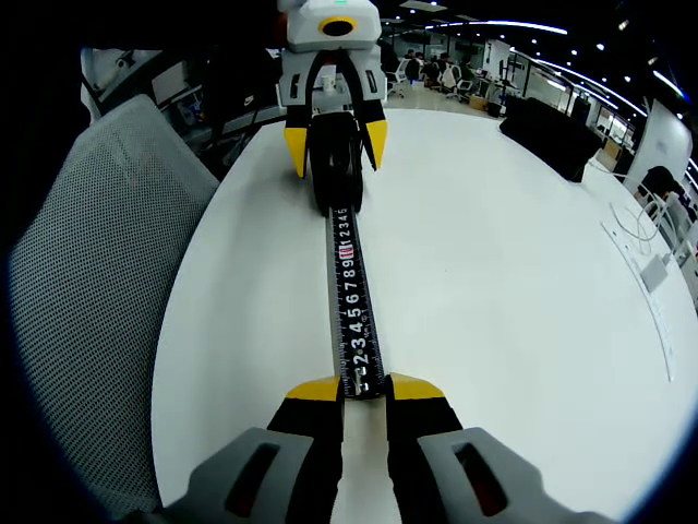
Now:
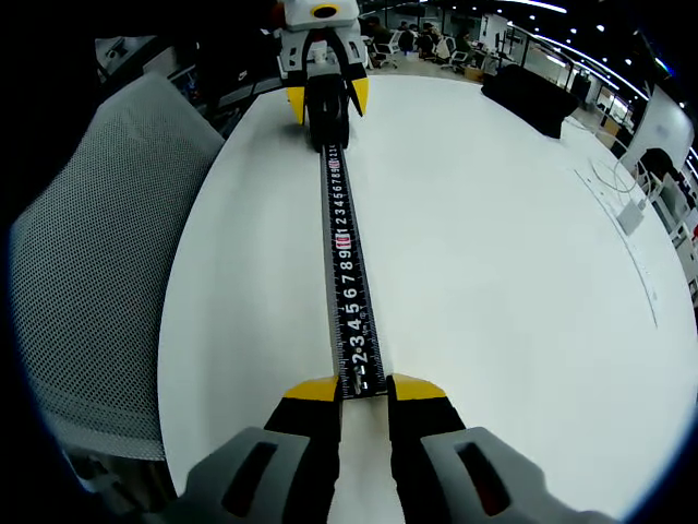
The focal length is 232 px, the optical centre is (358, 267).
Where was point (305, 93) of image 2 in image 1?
[308, 136]
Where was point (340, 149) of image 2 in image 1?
[352, 212]
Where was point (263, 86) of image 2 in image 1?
[265, 115]
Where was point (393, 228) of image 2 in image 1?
[417, 335]
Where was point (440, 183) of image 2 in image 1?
[470, 264]
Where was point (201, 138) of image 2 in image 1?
[192, 177]
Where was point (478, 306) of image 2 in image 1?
[505, 424]
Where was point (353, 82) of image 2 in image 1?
[368, 125]
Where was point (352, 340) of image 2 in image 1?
moved
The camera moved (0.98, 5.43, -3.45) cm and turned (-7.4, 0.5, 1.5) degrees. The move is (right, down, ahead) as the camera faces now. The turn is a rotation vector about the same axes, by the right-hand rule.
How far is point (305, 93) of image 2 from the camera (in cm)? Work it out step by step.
Same point in image 1: (308, 136)
Lens distortion: too large to triangulate
Estimated depth ≈ 19.8 cm
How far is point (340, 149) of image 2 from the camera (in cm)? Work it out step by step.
Same point in image 1: (352, 212)
Lens distortion: too large to triangulate
Estimated depth ≈ 22.4 cm
